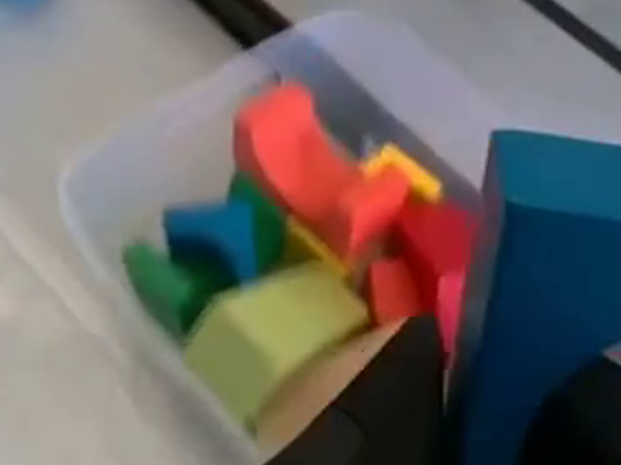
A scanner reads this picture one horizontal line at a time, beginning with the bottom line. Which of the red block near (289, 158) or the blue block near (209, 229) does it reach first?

the blue block

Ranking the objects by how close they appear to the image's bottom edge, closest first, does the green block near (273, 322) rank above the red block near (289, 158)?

yes

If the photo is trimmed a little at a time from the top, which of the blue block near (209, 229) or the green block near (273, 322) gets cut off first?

the blue block

